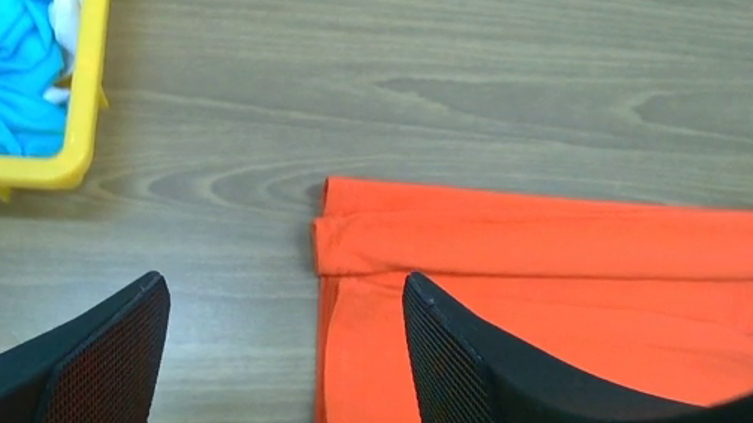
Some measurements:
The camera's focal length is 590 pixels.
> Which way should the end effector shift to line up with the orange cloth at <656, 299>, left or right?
right
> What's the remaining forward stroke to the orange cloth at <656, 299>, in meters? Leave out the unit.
0.115
